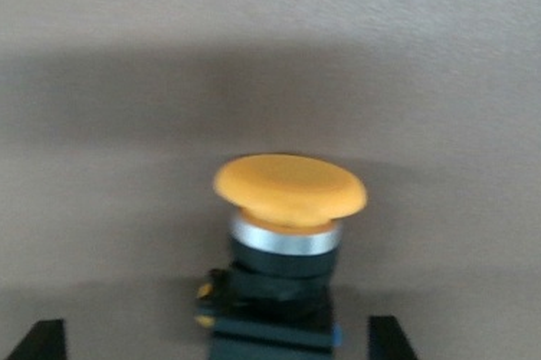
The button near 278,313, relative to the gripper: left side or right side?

Right.

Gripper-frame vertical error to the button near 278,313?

Up by 14 millimetres.

